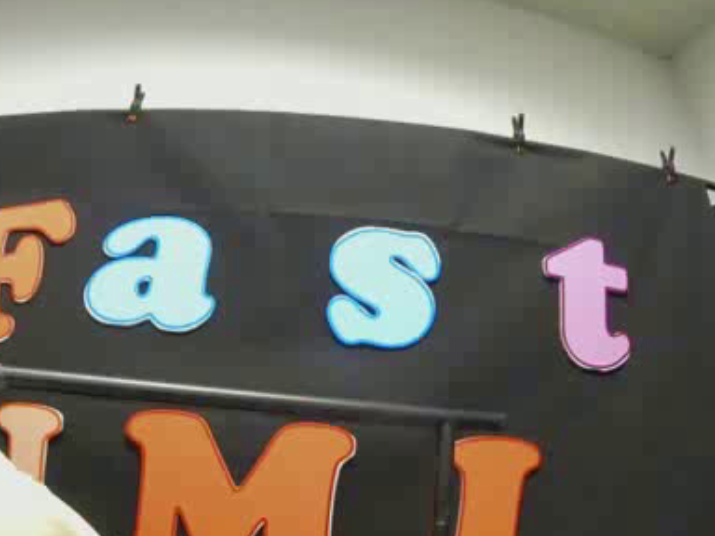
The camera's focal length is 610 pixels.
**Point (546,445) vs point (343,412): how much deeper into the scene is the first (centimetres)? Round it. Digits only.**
49

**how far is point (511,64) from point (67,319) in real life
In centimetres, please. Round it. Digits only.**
205

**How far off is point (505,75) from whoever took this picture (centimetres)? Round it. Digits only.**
224

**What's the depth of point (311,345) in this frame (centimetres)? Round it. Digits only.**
105

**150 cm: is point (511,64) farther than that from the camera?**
Yep.

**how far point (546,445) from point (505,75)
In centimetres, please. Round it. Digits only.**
178

